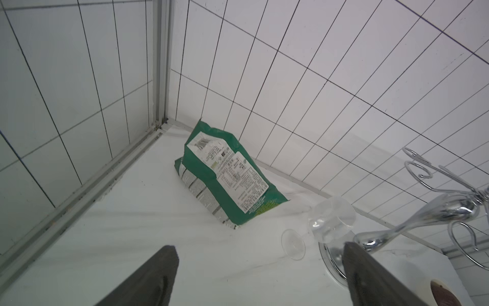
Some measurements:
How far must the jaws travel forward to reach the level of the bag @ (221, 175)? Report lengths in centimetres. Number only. 22.9
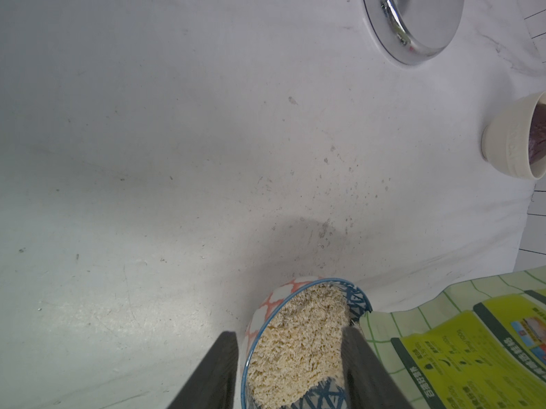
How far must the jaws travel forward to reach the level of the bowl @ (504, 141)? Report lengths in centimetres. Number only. 26.3
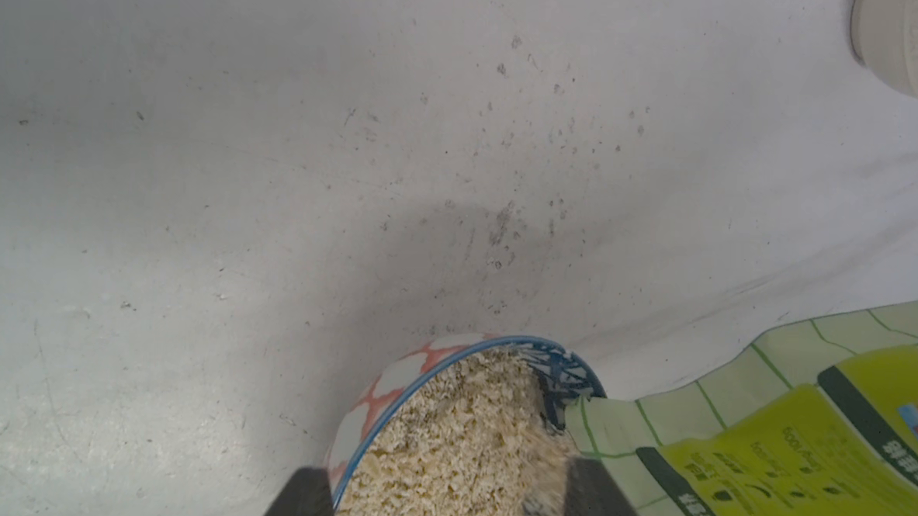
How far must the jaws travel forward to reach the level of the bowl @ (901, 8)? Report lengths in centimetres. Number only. 27.4
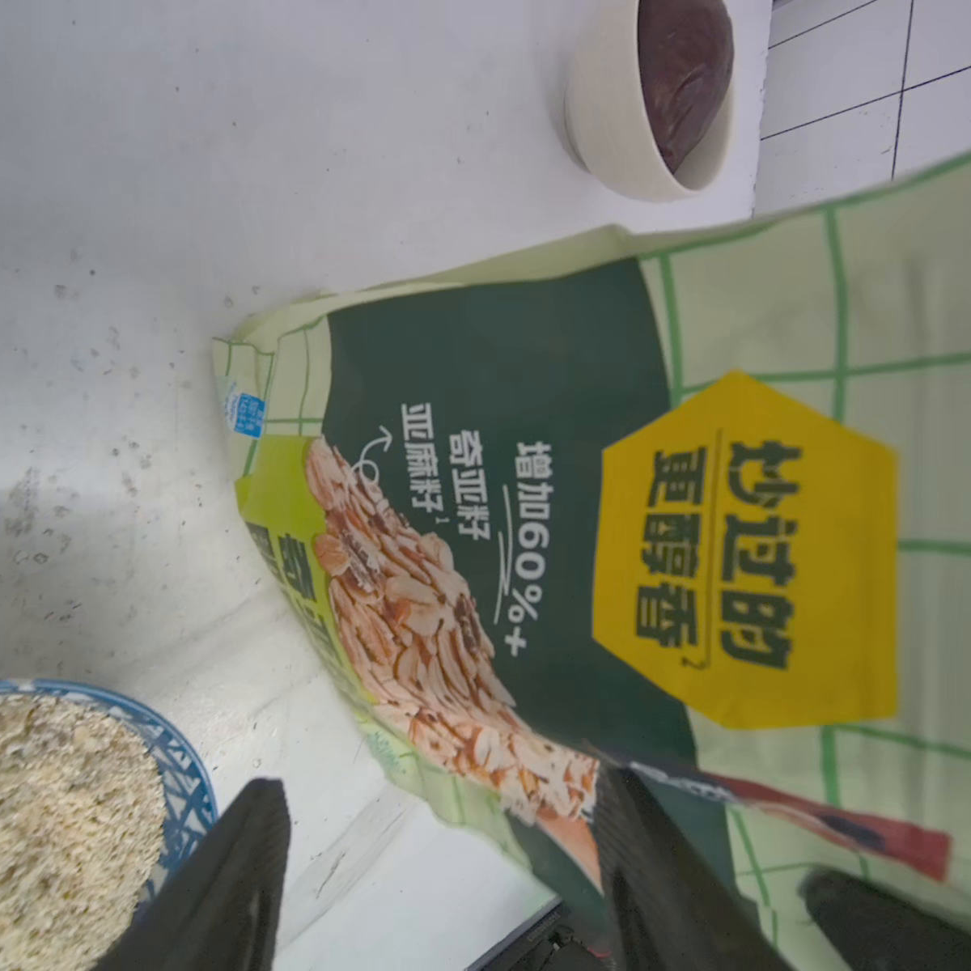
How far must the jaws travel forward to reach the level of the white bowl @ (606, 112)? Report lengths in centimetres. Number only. 25.9
